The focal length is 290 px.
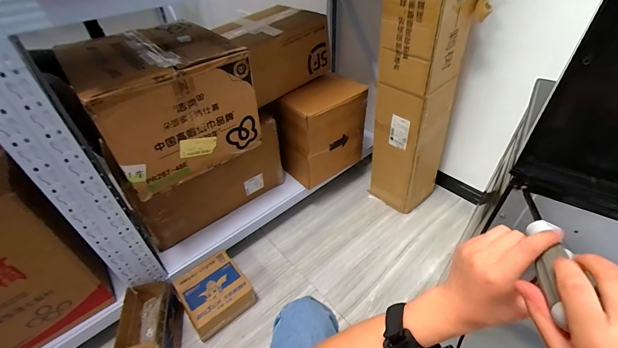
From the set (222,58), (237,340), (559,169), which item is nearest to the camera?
(559,169)

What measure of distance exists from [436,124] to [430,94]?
17.8cm

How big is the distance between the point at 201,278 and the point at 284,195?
1.480ft

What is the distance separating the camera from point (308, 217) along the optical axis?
4.390 ft

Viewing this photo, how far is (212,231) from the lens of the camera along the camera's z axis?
112.8cm

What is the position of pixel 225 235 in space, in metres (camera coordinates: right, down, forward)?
(-0.318, 0.236, 1.111)

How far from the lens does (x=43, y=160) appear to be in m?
0.598

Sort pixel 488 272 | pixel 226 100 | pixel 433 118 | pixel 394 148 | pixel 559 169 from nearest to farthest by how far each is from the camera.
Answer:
pixel 488 272 < pixel 559 169 < pixel 226 100 < pixel 433 118 < pixel 394 148

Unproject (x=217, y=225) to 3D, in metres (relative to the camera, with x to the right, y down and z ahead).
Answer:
(-0.358, 0.200, 1.141)

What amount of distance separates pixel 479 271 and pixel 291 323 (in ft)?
1.188

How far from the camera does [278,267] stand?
115.3cm

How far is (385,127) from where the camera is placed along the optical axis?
1.170 m

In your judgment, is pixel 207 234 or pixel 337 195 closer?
pixel 207 234

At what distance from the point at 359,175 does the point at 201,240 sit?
2.809 feet

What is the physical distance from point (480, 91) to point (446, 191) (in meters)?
0.525

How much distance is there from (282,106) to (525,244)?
3.055ft

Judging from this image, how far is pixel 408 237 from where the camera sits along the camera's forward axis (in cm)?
124.3

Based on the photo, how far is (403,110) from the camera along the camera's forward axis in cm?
106.4

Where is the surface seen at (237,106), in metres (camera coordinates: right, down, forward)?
(-0.206, -0.196, 0.842)

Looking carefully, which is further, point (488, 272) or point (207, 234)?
point (207, 234)

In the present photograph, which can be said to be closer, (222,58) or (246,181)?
(222,58)

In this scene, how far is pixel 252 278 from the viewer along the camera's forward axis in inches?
43.66

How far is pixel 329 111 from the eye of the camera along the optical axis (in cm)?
109.0
